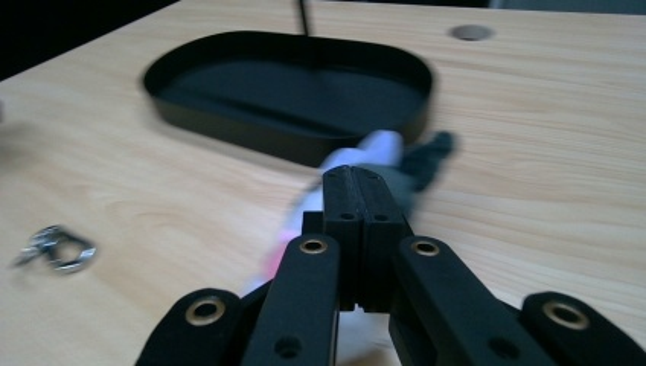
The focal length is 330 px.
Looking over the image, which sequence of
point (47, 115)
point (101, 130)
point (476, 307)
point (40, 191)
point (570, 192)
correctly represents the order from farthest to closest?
point (47, 115), point (101, 130), point (40, 191), point (570, 192), point (476, 307)

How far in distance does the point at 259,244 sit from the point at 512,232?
0.15 metres

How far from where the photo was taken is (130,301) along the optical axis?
18.7 centimetres

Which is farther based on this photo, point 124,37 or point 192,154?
point 124,37

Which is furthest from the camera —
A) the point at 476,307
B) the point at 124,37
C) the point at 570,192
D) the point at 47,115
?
the point at 124,37

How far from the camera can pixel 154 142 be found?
300 millimetres

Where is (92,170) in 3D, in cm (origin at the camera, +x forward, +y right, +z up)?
(28.2, -19.7, 1.1)

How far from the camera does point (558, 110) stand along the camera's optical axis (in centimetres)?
26.8

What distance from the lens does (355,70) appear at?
1.137 ft

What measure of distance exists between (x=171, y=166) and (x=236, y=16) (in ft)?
1.25

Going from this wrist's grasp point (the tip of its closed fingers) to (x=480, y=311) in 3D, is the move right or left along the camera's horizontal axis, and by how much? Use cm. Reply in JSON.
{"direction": "right", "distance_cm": 1.7}

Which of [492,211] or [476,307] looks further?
[492,211]

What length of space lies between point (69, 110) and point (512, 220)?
17.40 inches

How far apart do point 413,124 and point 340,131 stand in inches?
2.51

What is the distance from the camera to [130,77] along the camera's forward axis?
1.349 ft

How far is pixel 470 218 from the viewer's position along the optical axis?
0.661 ft

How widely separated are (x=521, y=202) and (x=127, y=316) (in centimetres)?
24.1

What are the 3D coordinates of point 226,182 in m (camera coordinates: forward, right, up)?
(0.250, -0.073, 0.000)

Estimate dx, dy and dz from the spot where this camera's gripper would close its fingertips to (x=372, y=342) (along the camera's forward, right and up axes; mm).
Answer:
(43, 15, -69)

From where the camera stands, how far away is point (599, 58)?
31.7 cm

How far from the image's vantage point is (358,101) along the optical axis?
12.08 inches

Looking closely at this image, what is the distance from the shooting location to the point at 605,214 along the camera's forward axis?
0.634 ft

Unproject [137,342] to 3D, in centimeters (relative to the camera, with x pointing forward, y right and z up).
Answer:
(17.0, -9.5, -8.2)

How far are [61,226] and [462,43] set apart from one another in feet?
1.38

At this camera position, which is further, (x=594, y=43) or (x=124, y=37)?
(x=124, y=37)

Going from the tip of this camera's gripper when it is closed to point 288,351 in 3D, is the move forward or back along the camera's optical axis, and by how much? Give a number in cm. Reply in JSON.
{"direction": "back", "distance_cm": 6.4}

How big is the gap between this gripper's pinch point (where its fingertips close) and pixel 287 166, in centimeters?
14.8
